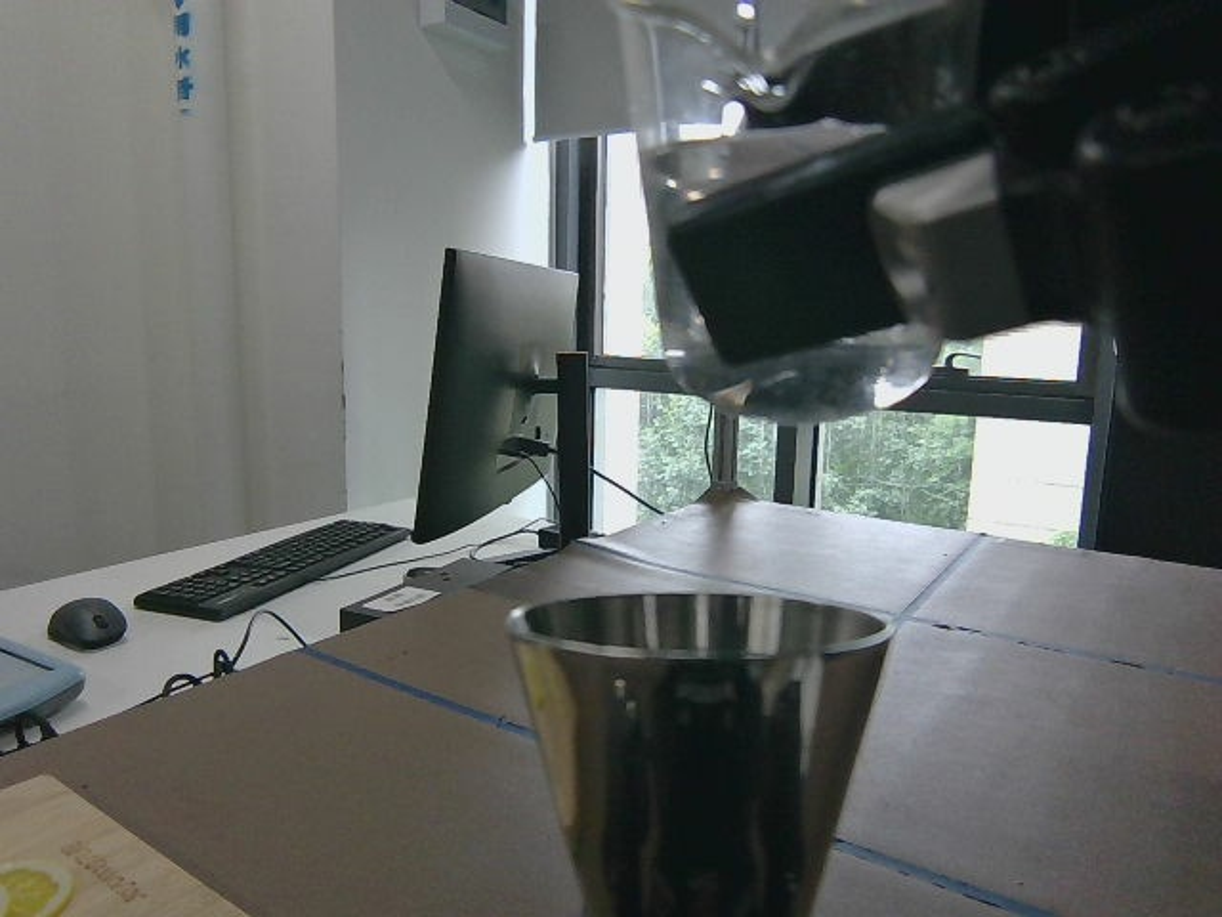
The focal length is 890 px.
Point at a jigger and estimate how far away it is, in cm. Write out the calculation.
Location: (694, 772)
Edges: (543, 755), (854, 755)
Size in the image = 854 - 543 = 311 px
Real size: about 8.0 cm
Depth = focal length * real size / size in the image = 890 * 8.0 / 311 = 22.9 cm
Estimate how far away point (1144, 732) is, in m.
0.642
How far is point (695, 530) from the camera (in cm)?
119.2
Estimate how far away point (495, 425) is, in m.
1.085
